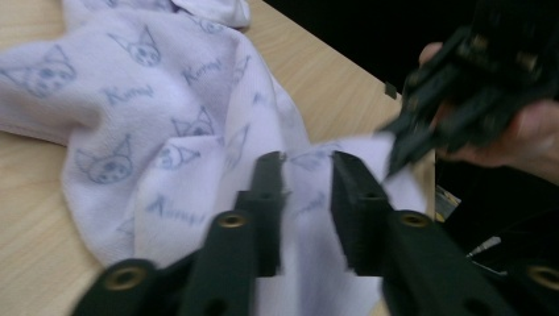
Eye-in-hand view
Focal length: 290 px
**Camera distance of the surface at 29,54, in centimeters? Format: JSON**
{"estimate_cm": 12.9}

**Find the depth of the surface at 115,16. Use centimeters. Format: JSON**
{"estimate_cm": 17.4}

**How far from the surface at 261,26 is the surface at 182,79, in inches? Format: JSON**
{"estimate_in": 10.7}

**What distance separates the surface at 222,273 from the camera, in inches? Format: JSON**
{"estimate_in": 2.1}

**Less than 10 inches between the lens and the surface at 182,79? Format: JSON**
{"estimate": true}

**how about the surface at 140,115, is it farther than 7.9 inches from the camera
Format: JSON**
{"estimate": false}

